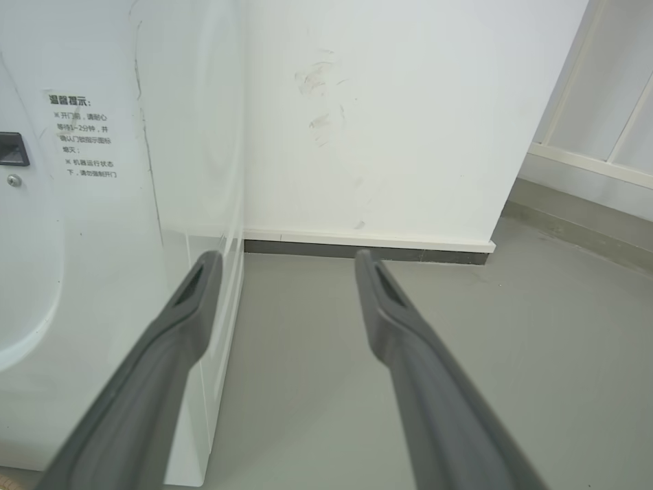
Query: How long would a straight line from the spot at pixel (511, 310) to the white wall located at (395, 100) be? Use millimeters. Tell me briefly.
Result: Roughly 595 millimeters in a straight line.
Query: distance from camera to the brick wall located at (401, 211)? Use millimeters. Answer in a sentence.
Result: There isn't a brick wall in this view.
